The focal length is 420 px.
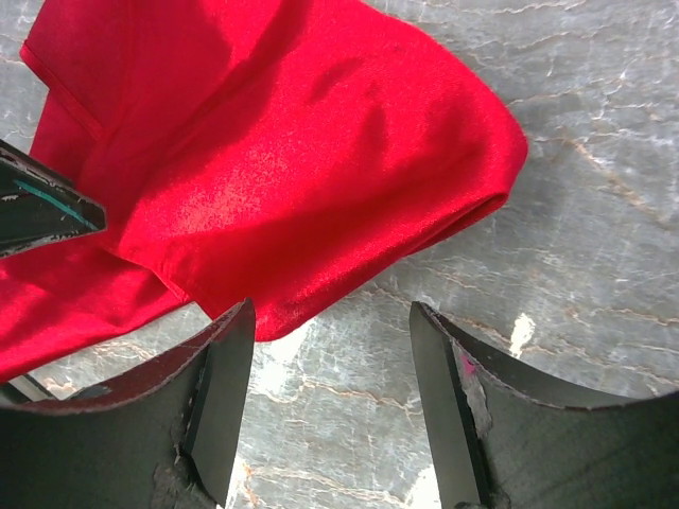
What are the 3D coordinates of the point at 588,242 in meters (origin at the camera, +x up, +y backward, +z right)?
(0.006, -0.172, 0.105)

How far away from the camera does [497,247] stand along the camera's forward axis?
183 millimetres

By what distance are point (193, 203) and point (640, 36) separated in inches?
8.39

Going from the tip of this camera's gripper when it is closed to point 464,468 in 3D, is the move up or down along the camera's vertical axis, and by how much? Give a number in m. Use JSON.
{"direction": "down", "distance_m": 0.026}

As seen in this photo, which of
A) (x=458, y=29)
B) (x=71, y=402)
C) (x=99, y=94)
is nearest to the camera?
(x=71, y=402)

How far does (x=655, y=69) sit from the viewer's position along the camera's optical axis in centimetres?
16.6

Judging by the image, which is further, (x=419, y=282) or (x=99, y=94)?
(x=99, y=94)

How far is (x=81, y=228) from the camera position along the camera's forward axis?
0.653 feet

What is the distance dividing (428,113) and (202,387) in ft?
0.471

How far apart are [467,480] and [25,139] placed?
32.4 centimetres

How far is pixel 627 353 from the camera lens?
0.548 feet

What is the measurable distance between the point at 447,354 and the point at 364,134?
0.389 ft

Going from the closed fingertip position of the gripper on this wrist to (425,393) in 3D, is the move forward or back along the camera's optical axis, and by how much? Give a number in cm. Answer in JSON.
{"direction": "back", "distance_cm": 2.3}

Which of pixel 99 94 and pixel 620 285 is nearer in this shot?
pixel 620 285

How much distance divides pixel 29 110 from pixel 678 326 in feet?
1.240

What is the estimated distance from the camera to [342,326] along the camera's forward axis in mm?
204

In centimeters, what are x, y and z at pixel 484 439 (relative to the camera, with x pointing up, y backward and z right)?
(-3.5, -7.8, 2.8)

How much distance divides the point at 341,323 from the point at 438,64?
126mm

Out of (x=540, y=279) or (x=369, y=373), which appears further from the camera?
(x=369, y=373)

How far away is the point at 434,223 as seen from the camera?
0.554ft

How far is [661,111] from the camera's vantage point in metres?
0.165

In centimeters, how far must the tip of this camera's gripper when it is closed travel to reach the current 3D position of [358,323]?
5.6

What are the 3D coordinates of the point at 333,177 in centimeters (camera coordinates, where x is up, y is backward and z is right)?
(3.6, -19.3, -0.2)

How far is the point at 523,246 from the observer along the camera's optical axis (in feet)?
0.589

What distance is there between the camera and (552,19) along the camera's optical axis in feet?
0.581

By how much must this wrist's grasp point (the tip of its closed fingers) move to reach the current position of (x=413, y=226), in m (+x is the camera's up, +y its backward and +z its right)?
(0.033, -0.023, 0.033)

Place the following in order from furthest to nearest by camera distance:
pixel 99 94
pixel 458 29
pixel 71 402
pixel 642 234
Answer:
pixel 99 94, pixel 458 29, pixel 642 234, pixel 71 402
